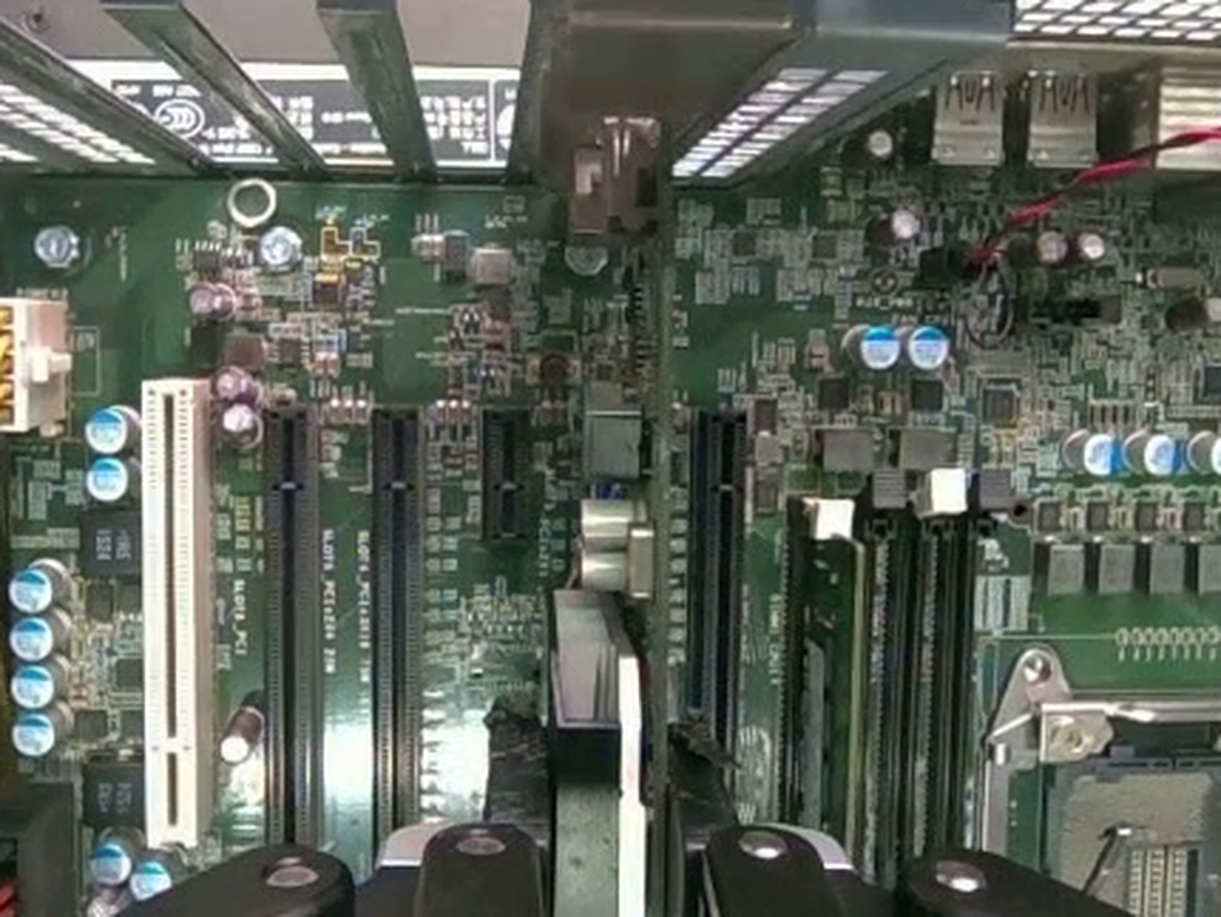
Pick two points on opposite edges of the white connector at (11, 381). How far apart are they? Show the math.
Real size ≈ 2.3 cm
Edge pixels: (11, 299), (11, 432)
Apparent size = 432 - 299 = 133 px
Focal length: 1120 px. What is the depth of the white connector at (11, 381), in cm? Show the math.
Depth = focal length × real size / apparent size = 1120 × 2.3 / 133 = 19.4 cm
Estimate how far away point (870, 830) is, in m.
0.225
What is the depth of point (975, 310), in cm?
22.1
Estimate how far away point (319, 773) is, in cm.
21.8
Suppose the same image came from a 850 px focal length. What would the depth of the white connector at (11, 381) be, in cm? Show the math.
Depth = focal length × real size / apparent size = 850 × 2.3 / 133 = 14.7 cm
